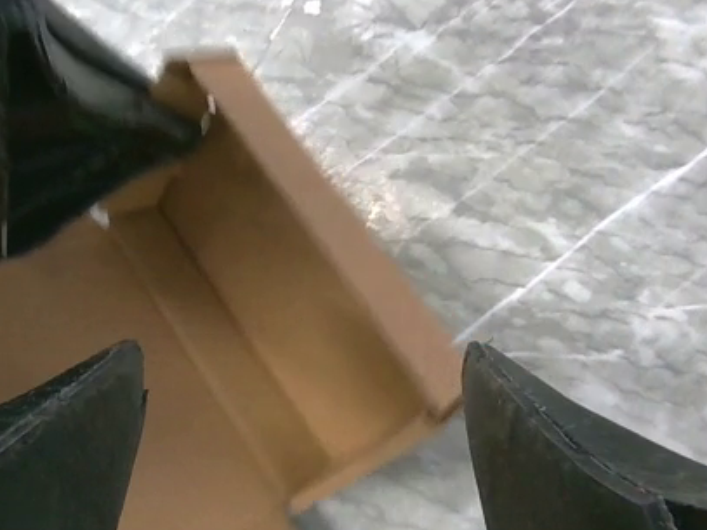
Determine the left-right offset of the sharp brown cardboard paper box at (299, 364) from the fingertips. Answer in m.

0.004 meters left

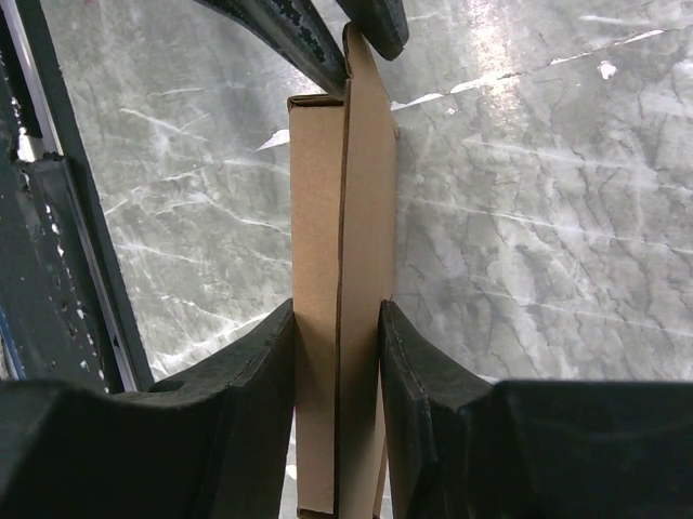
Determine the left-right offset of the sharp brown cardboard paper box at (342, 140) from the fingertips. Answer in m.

0.002 meters right

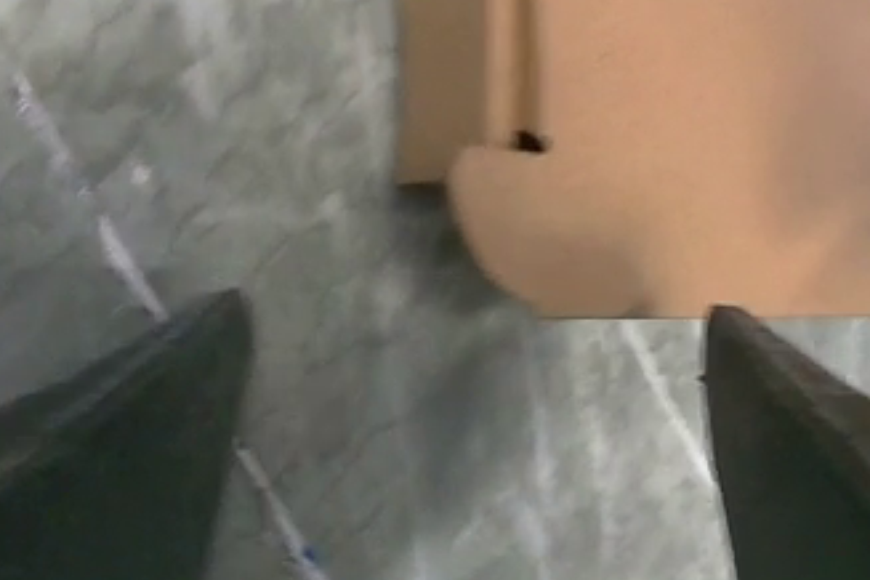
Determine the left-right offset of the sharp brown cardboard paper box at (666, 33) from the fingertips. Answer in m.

0.031 meters right

